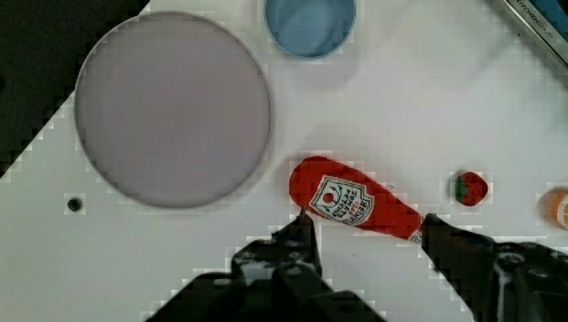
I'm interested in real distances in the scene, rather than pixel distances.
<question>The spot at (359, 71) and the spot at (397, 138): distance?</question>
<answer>About 4.1 inches</answer>
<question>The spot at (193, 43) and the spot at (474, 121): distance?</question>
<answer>About 15.0 inches</answer>
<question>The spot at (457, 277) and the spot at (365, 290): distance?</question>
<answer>About 16.4 inches</answer>
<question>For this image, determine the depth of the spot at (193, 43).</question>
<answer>About 20.3 inches</answer>
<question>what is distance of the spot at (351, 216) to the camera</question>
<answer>About 20.0 inches</answer>
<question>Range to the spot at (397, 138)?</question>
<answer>About 21.8 inches</answer>
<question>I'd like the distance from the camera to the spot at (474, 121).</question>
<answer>About 21.9 inches</answer>
